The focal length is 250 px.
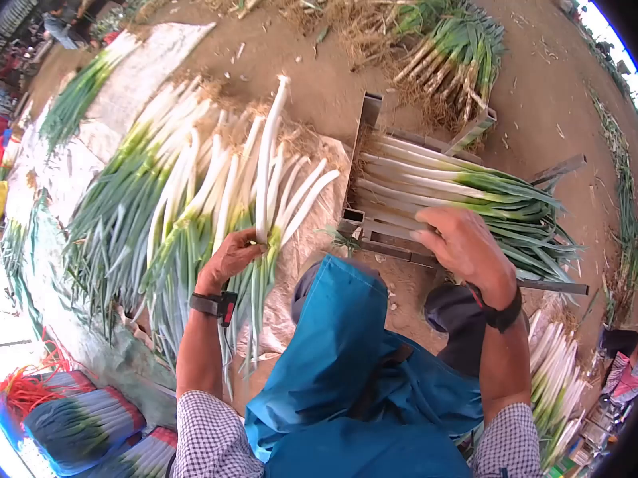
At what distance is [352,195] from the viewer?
21.47 inches

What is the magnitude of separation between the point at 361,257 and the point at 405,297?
0.663 feet

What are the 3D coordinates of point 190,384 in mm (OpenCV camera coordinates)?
(-196, 231, 296)

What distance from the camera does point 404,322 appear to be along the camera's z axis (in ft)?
2.50

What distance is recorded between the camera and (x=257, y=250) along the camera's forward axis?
0.45 meters

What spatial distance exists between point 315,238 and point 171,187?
0.48 metres

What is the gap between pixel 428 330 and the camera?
752mm

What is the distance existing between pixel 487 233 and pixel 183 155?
0.80 metres

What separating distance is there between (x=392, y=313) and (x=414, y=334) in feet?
0.41

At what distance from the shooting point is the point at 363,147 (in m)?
0.52

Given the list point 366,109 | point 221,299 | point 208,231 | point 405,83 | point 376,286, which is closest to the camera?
point 376,286

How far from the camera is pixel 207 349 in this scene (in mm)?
341

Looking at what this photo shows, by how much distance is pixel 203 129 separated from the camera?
0.72 meters

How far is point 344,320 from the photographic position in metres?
0.31

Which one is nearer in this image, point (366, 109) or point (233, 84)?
point (366, 109)

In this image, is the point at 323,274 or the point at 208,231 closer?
the point at 323,274

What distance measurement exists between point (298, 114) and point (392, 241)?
0.55 meters

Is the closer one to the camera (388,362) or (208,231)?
(388,362)

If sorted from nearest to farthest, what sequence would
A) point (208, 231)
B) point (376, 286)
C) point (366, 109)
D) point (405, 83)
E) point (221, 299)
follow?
1. point (376, 286)
2. point (221, 299)
3. point (366, 109)
4. point (208, 231)
5. point (405, 83)

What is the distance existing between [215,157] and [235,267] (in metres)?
0.44

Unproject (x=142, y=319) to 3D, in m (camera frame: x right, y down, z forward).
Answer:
(-0.681, 0.319, 0.740)

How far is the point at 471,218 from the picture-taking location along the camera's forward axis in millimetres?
253

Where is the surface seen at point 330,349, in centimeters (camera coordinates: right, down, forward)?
(1.8, 15.2, 31.5)
